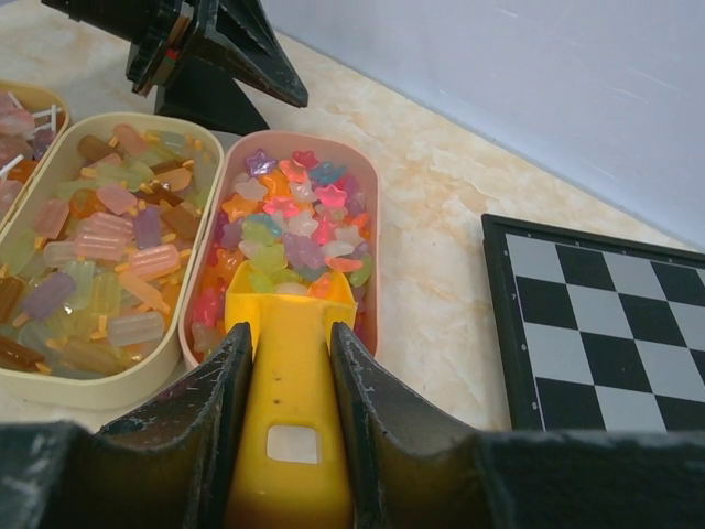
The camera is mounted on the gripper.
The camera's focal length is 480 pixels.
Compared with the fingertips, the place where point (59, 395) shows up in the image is lower.
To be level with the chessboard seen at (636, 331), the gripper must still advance 0.079 m.
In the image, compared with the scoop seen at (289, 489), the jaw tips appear higher.
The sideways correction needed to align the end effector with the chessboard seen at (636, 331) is 0.210 m to the right.
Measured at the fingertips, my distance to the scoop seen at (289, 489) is 0.070 m.
